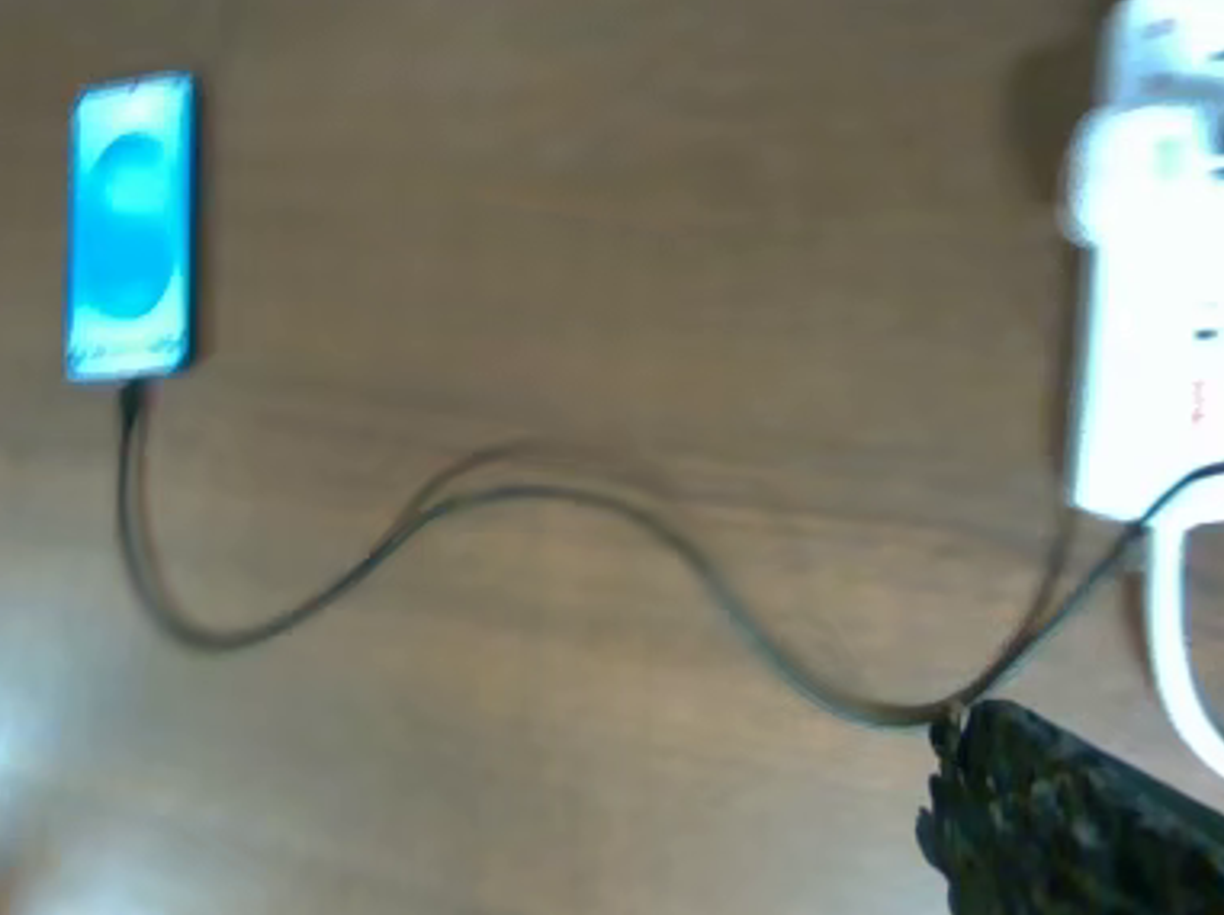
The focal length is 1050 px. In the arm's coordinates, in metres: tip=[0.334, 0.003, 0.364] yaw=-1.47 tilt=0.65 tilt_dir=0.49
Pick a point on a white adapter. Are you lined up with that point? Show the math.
White adapter: at (1196, 152)
Spot straight below the gripper: (707, 582)
Offset right in the picture ≈ 0.177 m
Offset up in the picture ≈ 0.154 m
Picture right, in the arm's axes = (cos(yaw), sin(yaw)) = (cos(-1.47), sin(-1.47)) = (0.101, -0.995)
Picture up, in the arm's axes = (-sin(yaw), cos(yaw)) = (0.995, 0.101)
Move = offset right × picture right + offset up × picture up = 0.177 × (0.101, -0.995) + 0.154 × (0.995, 0.101) = (0.171, -0.161) m
Target = tip + move = (0.334, 0.003) + (0.171, -0.161) = (0.505, -0.158) m
Length of the move = √(0.171² + (-0.161)²) = 0.235 m
Lined up (within 0.02 m)? 0.235 ≥ 0.02, so no
